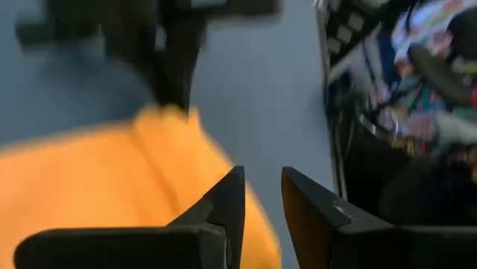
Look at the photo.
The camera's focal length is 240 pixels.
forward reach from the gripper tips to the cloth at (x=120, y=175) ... 5.9 cm.
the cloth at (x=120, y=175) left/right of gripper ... Left.
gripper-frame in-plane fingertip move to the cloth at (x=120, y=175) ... Left by 9.9 cm, down by 3.2 cm.
